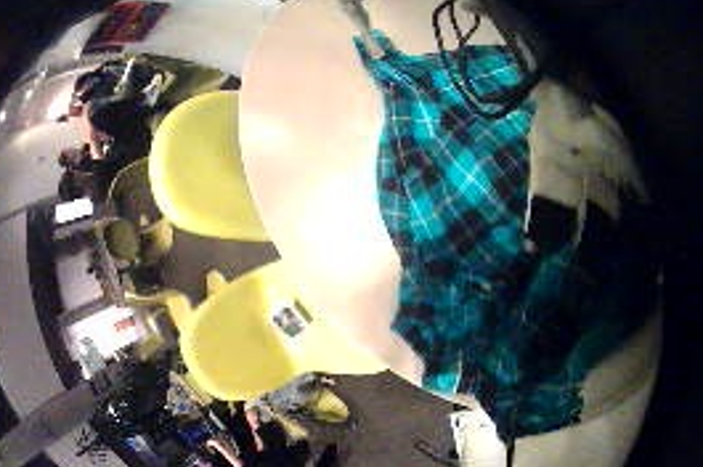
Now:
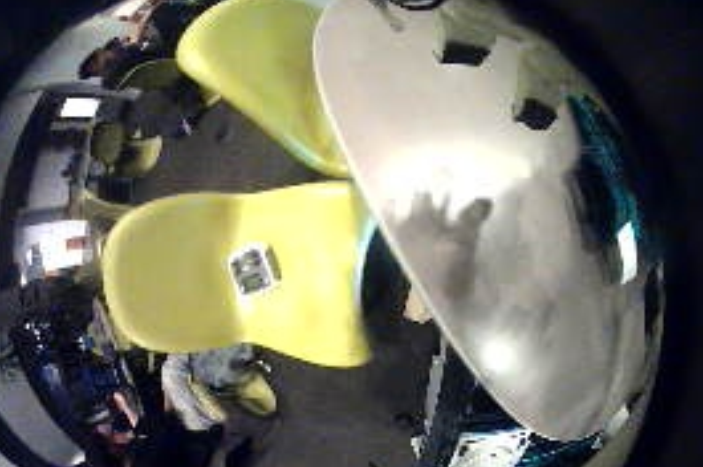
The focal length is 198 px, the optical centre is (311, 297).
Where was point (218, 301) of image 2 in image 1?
[273, 349]
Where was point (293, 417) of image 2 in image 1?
[364, 417]
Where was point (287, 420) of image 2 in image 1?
[360, 421]
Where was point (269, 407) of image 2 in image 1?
[342, 414]
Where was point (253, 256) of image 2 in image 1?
[286, 311]
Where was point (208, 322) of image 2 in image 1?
[271, 367]
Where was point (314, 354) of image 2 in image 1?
[355, 367]
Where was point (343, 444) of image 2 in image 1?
[415, 430]
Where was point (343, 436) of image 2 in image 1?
[413, 423]
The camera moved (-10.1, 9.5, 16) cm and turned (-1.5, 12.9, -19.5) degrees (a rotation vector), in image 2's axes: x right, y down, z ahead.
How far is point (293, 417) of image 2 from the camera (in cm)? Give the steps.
In image 1: (364, 417)
Lens distortion: too large to triangulate
Depth by eye ~ 133.3 cm
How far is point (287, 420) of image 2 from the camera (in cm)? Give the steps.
In image 1: (360, 421)
Lens distortion: too large to triangulate
Depth by eye ~ 135.9 cm
